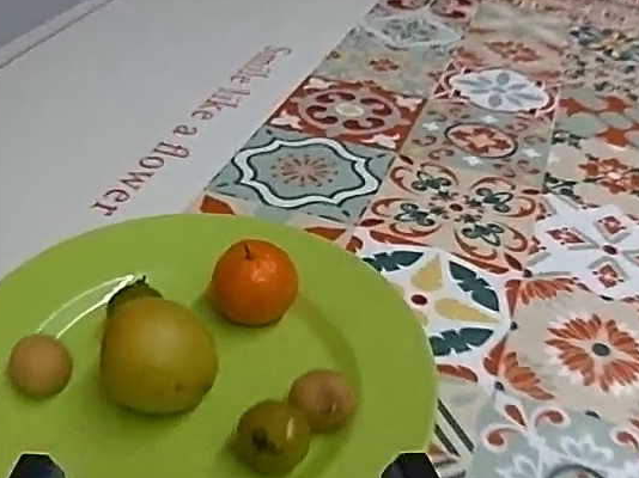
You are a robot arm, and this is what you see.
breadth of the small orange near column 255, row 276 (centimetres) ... 4.0
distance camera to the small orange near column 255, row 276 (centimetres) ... 33.9
